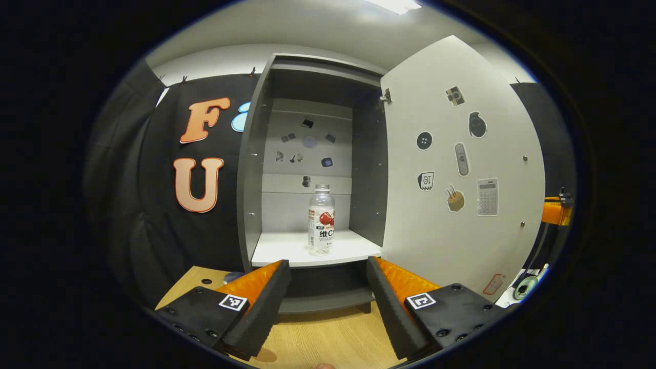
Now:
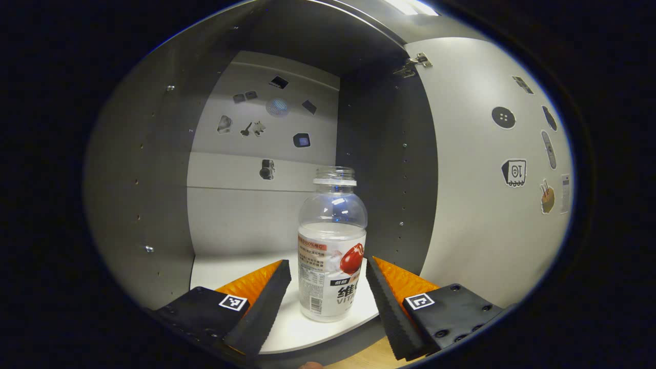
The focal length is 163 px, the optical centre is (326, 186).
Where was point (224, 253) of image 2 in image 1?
[280, 229]
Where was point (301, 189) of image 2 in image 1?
hidden
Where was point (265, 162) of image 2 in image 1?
[305, 177]
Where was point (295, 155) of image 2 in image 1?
[323, 172]
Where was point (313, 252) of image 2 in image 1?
[311, 213]
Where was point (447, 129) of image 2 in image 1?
[396, 154]
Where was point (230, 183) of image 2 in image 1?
[286, 189]
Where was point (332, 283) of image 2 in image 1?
[316, 227]
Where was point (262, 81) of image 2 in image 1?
[296, 124]
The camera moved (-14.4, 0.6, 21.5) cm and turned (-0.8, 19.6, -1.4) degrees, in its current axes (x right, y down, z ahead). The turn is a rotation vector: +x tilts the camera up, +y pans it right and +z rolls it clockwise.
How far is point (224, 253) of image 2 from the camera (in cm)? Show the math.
In image 1: (280, 229)
Lens distortion: too large to triangulate
Depth: about 26.6 cm
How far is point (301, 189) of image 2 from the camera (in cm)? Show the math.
In image 1: hidden, so can't triangulate
Depth: about 35.6 cm
